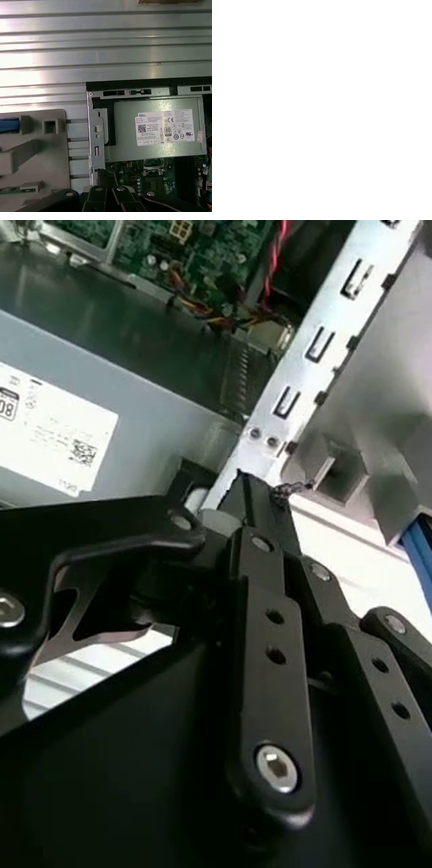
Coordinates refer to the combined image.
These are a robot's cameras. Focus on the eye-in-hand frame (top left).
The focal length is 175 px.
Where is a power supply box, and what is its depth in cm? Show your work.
Location: (153, 133)
Edge pixels: (151, 99), (156, 157)
Span in pixels = sqrt((156 - 151)^2 + (157 - 99)^2) = 58 px
Physical span: about 7.5 cm
Depth = focal length * physical span / span in pixels = 175 * 7.5 / 58 = 22.6 cm
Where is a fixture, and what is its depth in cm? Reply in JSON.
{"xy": [43, 177], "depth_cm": 36.2}
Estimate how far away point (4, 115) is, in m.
0.367
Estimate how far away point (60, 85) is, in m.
0.378
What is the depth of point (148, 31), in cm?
39.2
